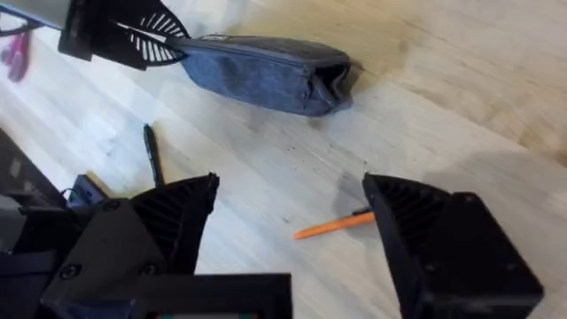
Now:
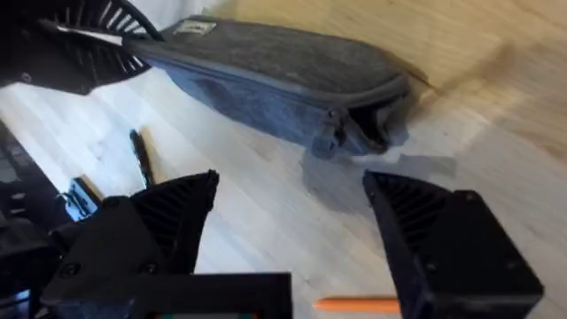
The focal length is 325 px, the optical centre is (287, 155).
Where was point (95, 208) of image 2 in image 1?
[98, 199]
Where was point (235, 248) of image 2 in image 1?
[228, 208]
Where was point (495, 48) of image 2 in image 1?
[398, 45]
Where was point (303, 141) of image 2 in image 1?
[286, 100]
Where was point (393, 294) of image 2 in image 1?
[350, 216]
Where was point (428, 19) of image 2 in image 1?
[360, 32]
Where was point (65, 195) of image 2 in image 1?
[68, 190]
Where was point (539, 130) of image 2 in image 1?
[425, 89]
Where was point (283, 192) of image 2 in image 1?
[269, 155]
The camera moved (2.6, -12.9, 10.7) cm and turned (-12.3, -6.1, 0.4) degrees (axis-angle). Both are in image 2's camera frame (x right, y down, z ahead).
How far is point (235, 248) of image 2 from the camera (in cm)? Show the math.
Same point in image 1: (228, 208)
Lens distortion: small
Without the rotation = (228, 208) rotated by (12.3, 6.1, -0.4) degrees = (264, 138)
Parallax in y = 138 − 248 = -110 px
Pixels from centre = 138 − 155 = -17 px
Depth = (focal length × move down − pixels from centre × move ahead) / parallax = (325 × (-12.9) − (-17) × 10.7) / (-110) = (-4192.5 − (-181.9)) / (-110) = -4010.6 / (-110) = 36.5 cm
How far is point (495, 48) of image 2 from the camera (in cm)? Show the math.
Same point in image 1: (398, 45)
Lens distortion: small
Without the rotation = (398, 45) rotated by (12.3, 6.1, -0.4) degrees = (452, -49)
Parallax in y = -49 − 48 = -97 px
Pixels from centre = -49 − 155 = -204 px
Depth = (focal length × move down − pixels from centre × move ahead) / parallax = (325 × (-12.9) − (-204) × 10.7) / (-97) = (-4192.5 − (-2182.8)) / (-97) = -2009.7 / (-97) = 20.7 cm
